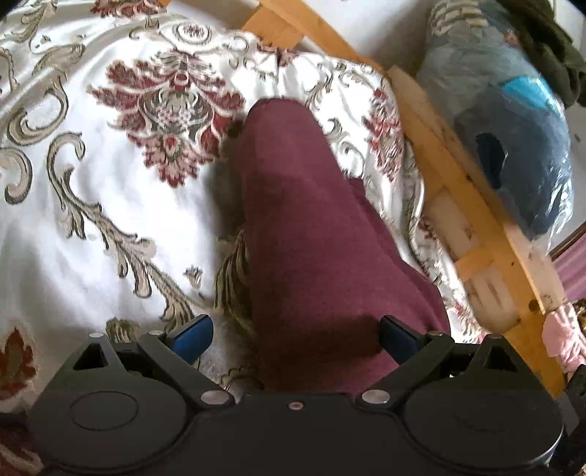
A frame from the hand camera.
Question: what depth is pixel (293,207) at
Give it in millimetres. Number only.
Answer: 173

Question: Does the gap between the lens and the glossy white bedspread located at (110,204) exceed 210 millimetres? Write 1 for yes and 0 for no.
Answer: 0

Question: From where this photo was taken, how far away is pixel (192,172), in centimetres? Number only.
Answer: 21.4

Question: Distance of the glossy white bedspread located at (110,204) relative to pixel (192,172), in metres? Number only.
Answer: 0.082

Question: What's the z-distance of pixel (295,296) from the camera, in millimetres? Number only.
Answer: 148

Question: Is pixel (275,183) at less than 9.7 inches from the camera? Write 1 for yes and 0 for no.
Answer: 1

